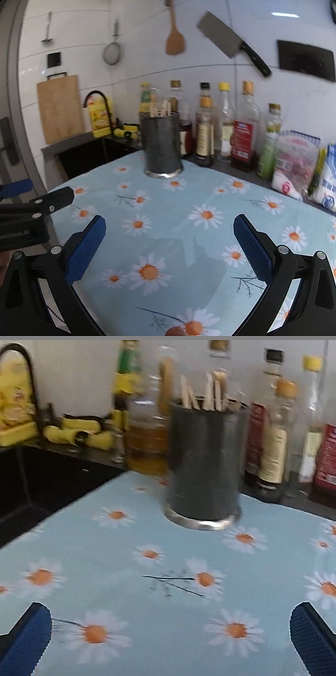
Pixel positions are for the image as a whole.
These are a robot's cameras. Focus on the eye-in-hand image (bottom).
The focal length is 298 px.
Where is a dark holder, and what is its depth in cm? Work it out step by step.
Location: (203, 464)
Opposite edges: (168, 465), (240, 470)
Size in the image = √((240 - 168)² + (470 - 465)²) = 72 px
Real size ≈ 9.6 cm
Distance from the camera = focal length × real size / size in the image = 298 × 9.6 / 72 = 39.7 cm
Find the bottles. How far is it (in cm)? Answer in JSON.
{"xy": [334, 440], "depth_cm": 41.9}
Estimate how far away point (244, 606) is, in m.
0.291
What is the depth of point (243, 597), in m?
0.302
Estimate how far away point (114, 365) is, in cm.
63.6
